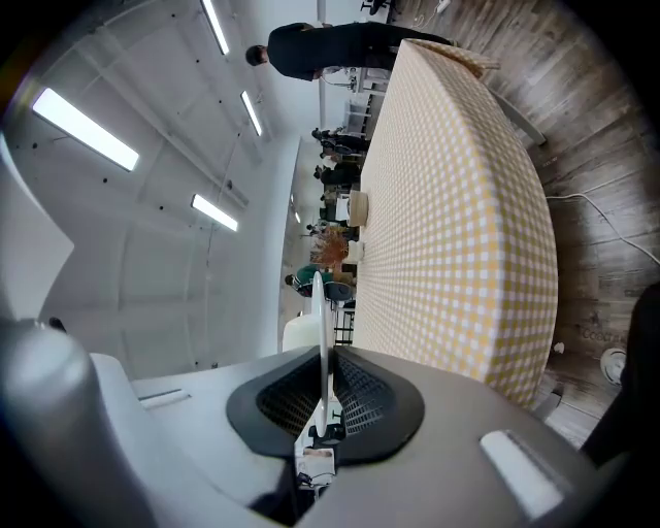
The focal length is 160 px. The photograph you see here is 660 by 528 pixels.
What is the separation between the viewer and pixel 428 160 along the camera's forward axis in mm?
231

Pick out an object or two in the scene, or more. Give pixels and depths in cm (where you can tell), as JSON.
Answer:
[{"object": "plate", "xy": [327, 321]}, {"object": "table", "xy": [443, 207], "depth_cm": 20.3}]

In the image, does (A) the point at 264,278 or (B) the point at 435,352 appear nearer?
(B) the point at 435,352

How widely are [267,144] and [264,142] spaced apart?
0.492ft

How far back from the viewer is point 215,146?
233.3 centimetres

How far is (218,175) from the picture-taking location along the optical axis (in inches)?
105.14

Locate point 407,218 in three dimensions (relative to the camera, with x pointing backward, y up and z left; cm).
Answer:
(-33.0, 11.4, -18.0)

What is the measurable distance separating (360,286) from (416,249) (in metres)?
0.552

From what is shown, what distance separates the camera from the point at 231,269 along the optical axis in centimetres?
379.2

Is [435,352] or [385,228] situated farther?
[385,228]

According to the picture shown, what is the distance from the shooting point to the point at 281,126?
3814 mm

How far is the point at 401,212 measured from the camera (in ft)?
1.194

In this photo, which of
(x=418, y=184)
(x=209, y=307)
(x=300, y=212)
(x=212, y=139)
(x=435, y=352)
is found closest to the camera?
(x=435, y=352)

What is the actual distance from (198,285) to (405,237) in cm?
387.5

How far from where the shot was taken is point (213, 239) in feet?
10.050

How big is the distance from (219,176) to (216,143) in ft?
2.393

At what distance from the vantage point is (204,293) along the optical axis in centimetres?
293.0

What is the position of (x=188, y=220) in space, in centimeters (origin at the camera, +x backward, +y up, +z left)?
(-228.0, 89.1, 268.4)
